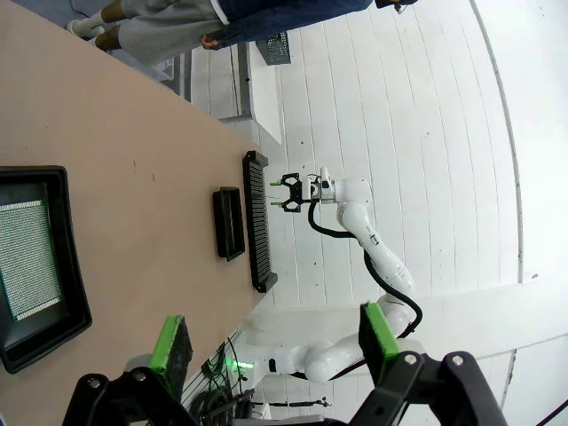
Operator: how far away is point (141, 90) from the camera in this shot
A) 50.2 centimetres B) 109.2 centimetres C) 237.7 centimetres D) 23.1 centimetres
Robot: A)
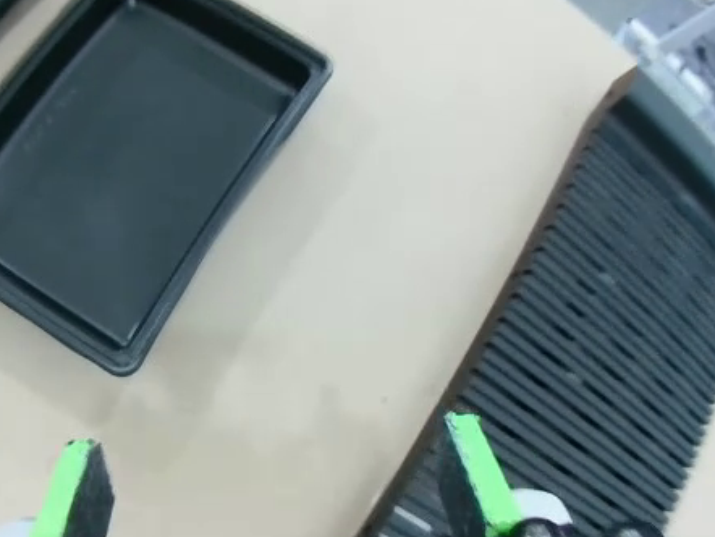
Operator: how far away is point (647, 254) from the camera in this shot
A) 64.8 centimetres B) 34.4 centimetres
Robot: B)
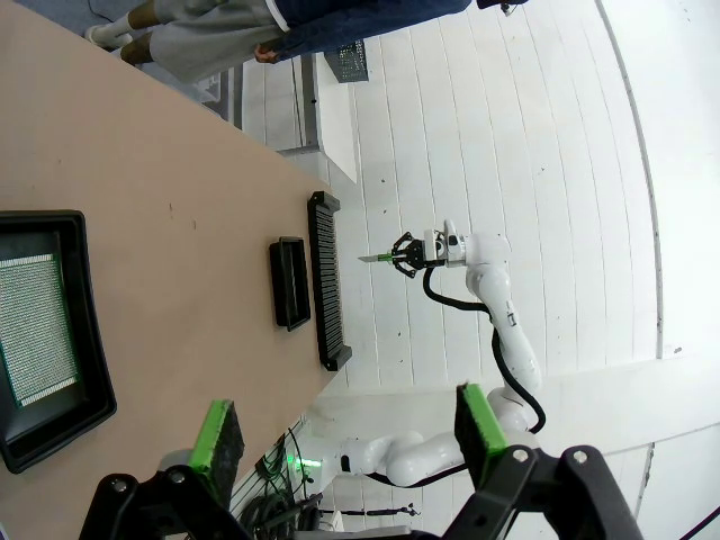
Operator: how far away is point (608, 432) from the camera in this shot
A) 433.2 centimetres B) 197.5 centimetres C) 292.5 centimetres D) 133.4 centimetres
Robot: B)
